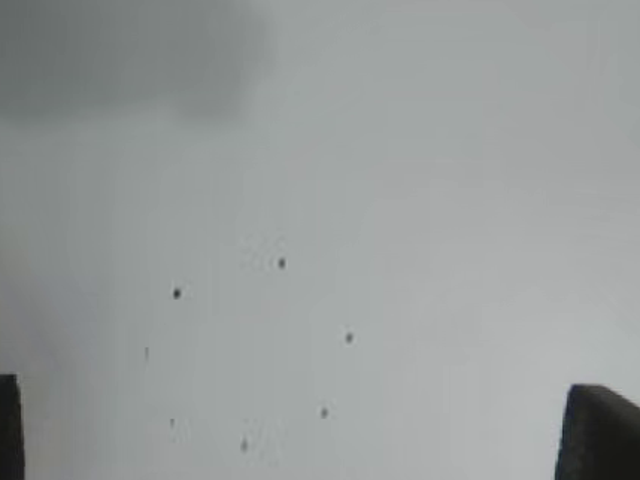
### How far off is pixel (64,307) from whoever took this picture?
About 12.8 inches

### Along the viewing direction, how far away is pixel (576,55)?
About 12.5 inches

### Does pixel (220,82) fall at a range of less than 29 inches from the camera? Reply YES or NO.
YES

### what's the real distance pixel (576,55) to pixel (64,307)
About 9.3 inches

### Is pixel (97,319) nearer than 30 inches to the camera or not? Reply YES or NO.
YES

